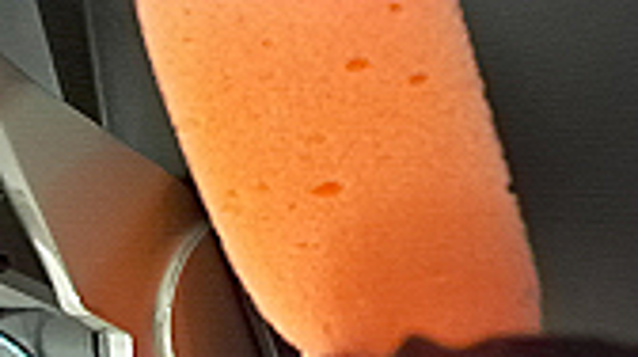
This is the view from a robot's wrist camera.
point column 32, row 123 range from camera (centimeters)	13
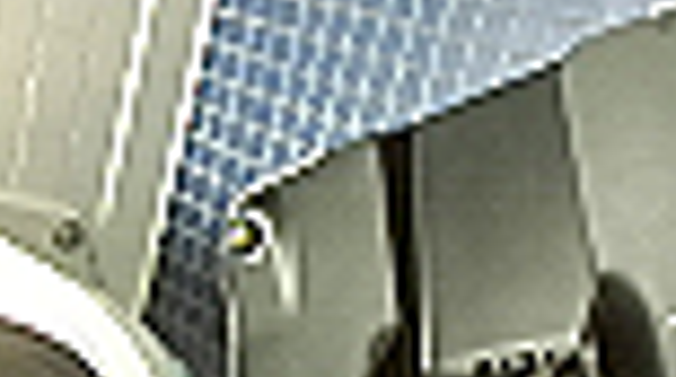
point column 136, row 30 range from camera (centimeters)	128
